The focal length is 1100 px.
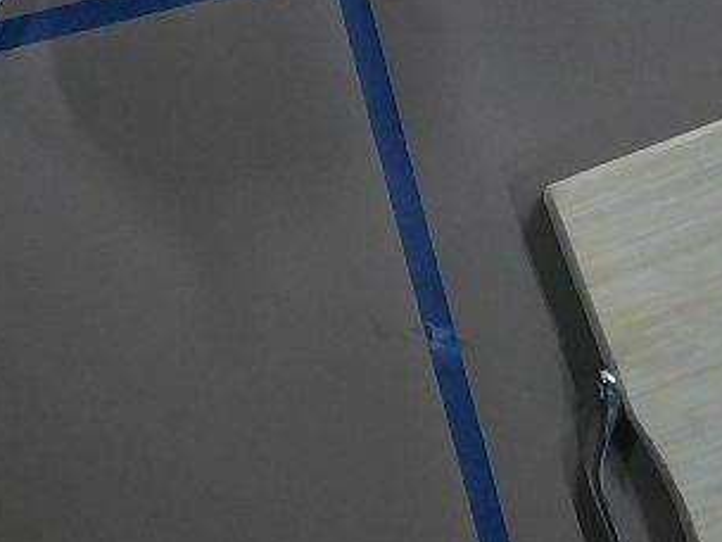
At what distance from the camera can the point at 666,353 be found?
14.15 inches

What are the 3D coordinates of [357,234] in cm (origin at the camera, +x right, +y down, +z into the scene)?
(-0.1, -1.2, 37.3)

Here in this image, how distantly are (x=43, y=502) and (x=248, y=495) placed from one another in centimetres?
6.7

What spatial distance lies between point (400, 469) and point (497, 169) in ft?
0.347

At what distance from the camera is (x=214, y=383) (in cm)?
37.8

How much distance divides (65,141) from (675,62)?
207 millimetres

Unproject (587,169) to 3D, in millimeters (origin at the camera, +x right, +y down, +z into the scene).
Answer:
(75, -33, 362)

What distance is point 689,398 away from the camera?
1.181 feet

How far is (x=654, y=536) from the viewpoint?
374mm

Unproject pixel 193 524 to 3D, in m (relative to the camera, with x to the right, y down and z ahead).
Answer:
(-0.055, 0.084, 0.380)

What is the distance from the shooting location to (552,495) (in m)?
0.375

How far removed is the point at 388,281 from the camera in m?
0.373

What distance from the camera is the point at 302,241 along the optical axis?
1.227 feet

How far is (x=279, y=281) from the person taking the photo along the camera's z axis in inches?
14.76

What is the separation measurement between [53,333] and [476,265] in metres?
0.143

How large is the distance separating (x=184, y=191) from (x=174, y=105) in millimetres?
29

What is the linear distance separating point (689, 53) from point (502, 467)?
154 mm

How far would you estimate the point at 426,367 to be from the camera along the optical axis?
374 mm
